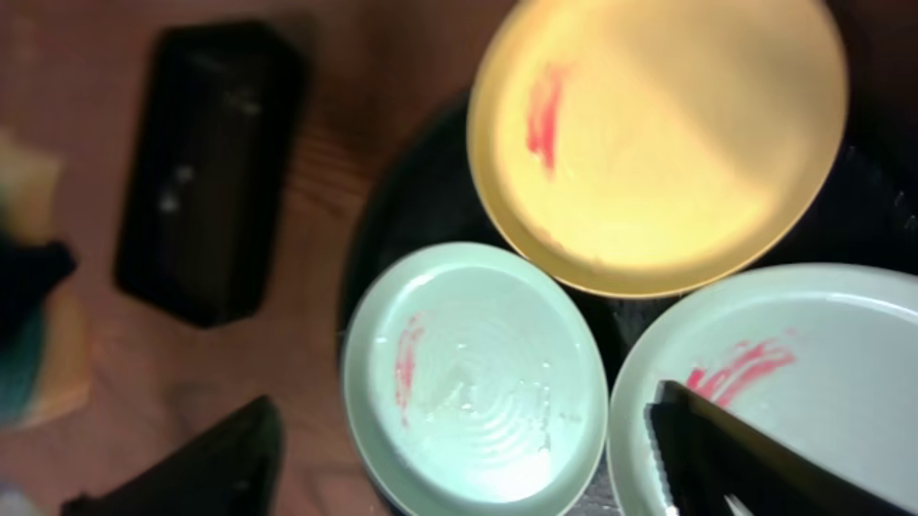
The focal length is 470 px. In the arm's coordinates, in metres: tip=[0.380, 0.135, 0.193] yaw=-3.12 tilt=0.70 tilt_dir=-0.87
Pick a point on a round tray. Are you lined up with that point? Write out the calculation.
Round tray: pixel (395, 215)
Going straight down, the gripper lands at: (617, 345)
Gap right in the picture ≈ -0.155 m
Gap up in the picture ≈ 0.087 m
Picture right, in the arm's axes = (cos(yaw), sin(yaw)) = (cos(-3.12), sin(-3.12)) = (-1.000, -0.022)
Picture up, in the arm's axes = (-sin(yaw), cos(yaw)) = (0.022, -1.000)
Move = gap right × picture right + gap up × picture up = -0.155 × (-1.000, -0.022) + 0.087 × (0.022, -1.000) = (0.157, -0.084) m
Goal = tip + move = (0.380, 0.135) + (0.157, -0.084) = (0.537, 0.051) m
Length of the move = √(0.157² + (-0.084)²) = 0.178 m
Lined up (within 0.02 m)? 0.178 ≥ 0.02, so no
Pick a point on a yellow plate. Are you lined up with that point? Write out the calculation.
Yellow plate: pixel (660, 129)
Going straight down, the gripper lands at: (617, 345)
Gap right in the picture ≈ 0.029 m
Gap up in the picture ≈ 0.117 m
Picture right, in the arm's axes = (cos(yaw), sin(yaw)) = (cos(-3.12), sin(-3.12)) = (-1.000, -0.022)
Picture up, in the arm's axes = (-sin(yaw), cos(yaw)) = (0.022, -1.000)
Move = gap right × picture right + gap up × picture up = 0.029 × (-1.000, -0.022) + 0.117 × (0.022, -1.000) = (-0.026, -0.118) m
Goal = tip + move = (0.380, 0.135) + (-0.026, -0.118) = (0.354, 0.017) m
Length of the move = √((-0.026)² + (-0.118)²) = 0.121 m
Lined up (within 0.02 m)? 0.121 ≥ 0.02, so no
